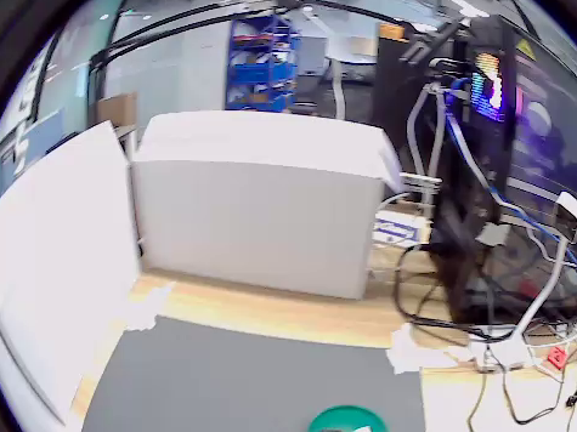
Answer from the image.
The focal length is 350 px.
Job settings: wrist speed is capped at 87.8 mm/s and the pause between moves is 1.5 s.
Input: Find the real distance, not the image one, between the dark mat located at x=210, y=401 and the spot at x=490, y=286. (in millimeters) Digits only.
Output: 400
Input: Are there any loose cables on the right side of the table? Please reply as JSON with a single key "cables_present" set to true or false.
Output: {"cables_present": true}
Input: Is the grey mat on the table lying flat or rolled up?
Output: lying flat
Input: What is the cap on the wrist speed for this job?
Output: The wrist speed is capped at 87.8 mm/s.
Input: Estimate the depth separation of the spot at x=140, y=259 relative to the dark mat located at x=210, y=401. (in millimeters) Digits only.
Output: 230
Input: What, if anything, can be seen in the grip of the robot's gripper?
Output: nothing that can be seen
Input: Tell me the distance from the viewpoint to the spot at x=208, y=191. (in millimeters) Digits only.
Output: 443
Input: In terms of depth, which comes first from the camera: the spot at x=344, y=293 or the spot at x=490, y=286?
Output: spot at x=490, y=286
